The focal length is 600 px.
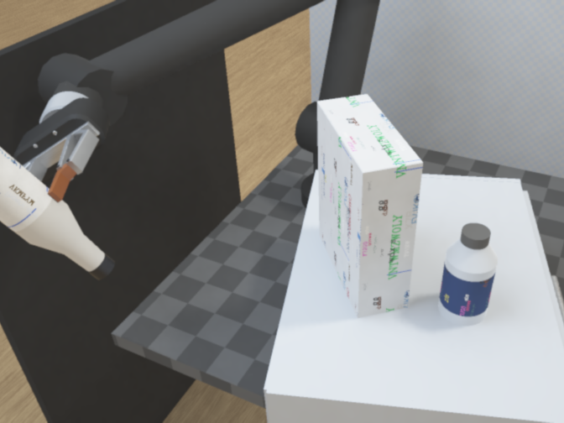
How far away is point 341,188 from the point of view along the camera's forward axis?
65.8 centimetres

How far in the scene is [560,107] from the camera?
1103 mm

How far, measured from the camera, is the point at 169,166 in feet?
4.462

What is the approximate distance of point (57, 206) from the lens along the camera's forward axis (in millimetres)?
682

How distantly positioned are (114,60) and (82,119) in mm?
169

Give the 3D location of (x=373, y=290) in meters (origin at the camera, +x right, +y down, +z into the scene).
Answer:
(0.103, 0.089, 0.667)

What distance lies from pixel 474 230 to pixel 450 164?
64.3 cm

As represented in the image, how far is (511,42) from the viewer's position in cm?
108.3

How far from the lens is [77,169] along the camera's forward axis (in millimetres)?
710

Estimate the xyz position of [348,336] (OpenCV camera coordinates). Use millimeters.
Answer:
(75, 141, 667)

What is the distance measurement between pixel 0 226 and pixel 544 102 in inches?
39.08

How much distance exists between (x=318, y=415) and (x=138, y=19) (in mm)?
847

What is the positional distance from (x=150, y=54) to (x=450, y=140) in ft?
2.179

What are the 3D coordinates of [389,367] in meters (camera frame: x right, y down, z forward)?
(0.114, 0.166, 0.630)

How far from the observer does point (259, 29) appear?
3.061 ft

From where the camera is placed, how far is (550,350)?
0.635 meters

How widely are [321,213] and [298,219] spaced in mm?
331

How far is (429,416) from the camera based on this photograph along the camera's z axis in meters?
0.591
